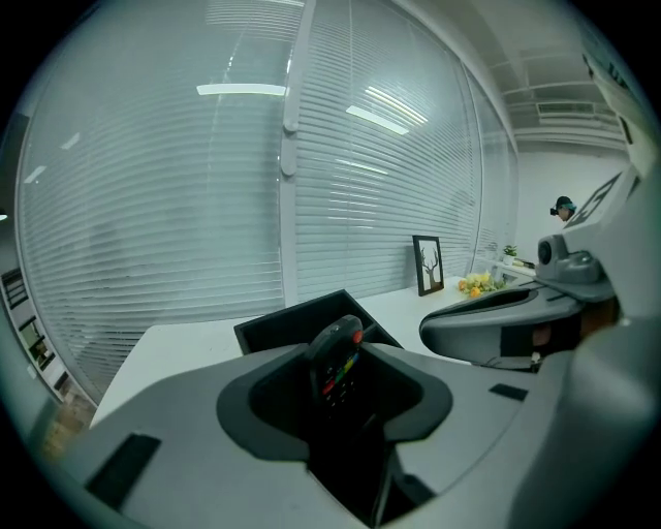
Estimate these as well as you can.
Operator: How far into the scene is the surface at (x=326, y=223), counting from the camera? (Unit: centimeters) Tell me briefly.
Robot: The surface at (x=326, y=223) has a depth from the camera of 39.1 centimeters.
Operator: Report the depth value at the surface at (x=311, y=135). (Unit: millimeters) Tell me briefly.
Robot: Seen from the camera, the surface at (x=311, y=135) lies at a depth of 311 millimeters.
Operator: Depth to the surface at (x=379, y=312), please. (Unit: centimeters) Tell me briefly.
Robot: Seen from the camera, the surface at (x=379, y=312) lies at a depth of 40.1 centimeters.
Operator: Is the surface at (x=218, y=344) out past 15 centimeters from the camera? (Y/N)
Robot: Y
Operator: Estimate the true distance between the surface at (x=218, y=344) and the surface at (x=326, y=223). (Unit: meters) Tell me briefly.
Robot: The surface at (x=326, y=223) lies at a distance from the surface at (x=218, y=344) of about 0.365 meters.
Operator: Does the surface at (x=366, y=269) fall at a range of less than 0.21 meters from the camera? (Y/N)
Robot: N
